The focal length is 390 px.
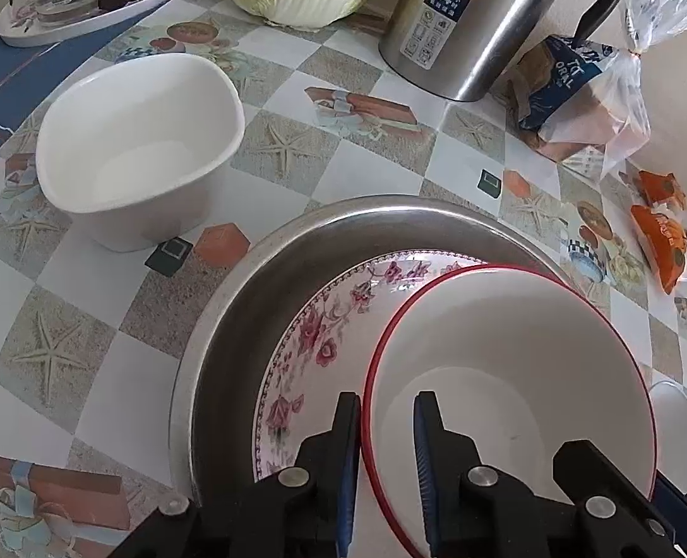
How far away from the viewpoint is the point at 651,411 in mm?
102

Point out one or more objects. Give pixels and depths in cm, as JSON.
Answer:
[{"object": "floral plate", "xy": [312, 351], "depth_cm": 15.3}, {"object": "squarish white bowl", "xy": [135, 149], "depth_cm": 21.8}, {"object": "metal basin", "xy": [236, 326], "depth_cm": 13.7}]

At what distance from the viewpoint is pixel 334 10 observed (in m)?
0.288

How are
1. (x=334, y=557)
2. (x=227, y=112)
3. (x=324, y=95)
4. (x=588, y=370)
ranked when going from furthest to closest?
1. (x=324, y=95)
2. (x=227, y=112)
3. (x=588, y=370)
4. (x=334, y=557)

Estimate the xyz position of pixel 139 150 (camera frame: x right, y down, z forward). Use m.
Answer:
(-0.135, -0.085, 0.219)

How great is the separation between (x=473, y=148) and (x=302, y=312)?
9.41 inches

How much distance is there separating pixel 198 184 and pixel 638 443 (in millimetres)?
207

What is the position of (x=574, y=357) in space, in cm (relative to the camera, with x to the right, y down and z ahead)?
(9.4, 3.1, 13.5)

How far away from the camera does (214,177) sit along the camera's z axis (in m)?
0.169

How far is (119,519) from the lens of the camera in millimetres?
134

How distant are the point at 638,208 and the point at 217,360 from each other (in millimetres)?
417

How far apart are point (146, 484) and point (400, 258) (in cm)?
16.0

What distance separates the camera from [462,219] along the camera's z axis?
192 mm

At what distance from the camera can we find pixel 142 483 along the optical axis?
146 millimetres

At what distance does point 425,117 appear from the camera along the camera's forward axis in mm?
306

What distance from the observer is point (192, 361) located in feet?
0.404

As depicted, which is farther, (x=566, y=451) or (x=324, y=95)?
(x=324, y=95)

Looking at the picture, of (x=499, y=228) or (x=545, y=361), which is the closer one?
(x=545, y=361)
